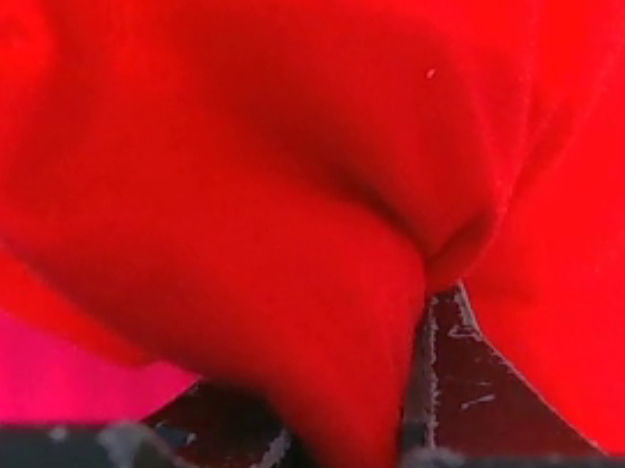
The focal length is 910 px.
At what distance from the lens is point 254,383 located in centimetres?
9.1

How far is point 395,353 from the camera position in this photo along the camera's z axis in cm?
10.0

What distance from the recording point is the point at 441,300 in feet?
0.397

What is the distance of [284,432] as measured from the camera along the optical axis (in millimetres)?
81

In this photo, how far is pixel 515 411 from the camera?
0.083 m

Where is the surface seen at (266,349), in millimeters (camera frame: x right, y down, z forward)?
(-4, 12, 95)

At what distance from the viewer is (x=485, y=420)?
82 millimetres

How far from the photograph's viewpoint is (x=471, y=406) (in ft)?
0.279

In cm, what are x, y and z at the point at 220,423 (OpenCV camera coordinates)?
(-0.8, 1.7, 8.3)

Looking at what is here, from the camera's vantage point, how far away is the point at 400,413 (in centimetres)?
8.6

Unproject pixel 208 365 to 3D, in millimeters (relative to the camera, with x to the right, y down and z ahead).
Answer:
(-10, 14, 98)

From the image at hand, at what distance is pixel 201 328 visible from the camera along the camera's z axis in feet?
0.317
